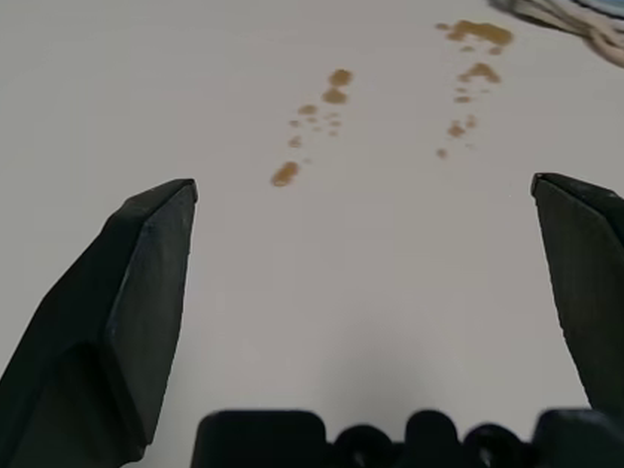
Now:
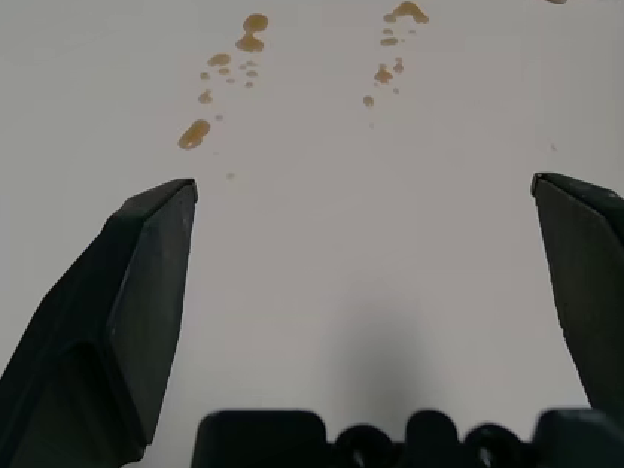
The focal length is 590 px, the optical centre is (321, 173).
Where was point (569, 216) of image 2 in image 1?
on the gripper
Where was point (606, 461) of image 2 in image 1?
on the gripper
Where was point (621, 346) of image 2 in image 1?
on the gripper
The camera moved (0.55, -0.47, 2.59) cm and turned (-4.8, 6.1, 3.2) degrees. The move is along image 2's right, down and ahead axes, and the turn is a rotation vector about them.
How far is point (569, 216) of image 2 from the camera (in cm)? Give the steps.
Same point in image 1: it moves with the camera, so can't triangulate
Depth by eye ≈ 11.3 cm
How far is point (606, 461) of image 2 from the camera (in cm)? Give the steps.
Same point in image 1: it moves with the camera, so can't triangulate
Depth by eye ≈ 5.8 cm
